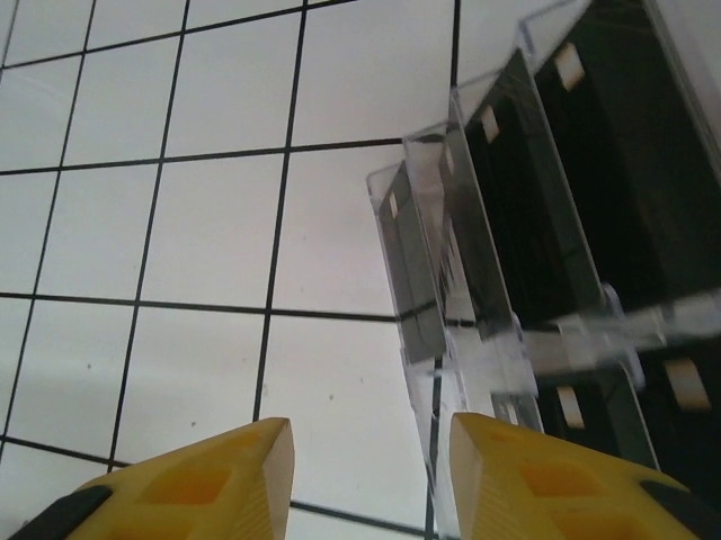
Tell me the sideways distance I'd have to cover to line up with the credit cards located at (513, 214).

Right by 5.0 centimetres

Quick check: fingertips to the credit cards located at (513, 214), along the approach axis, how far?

7.8 centimetres

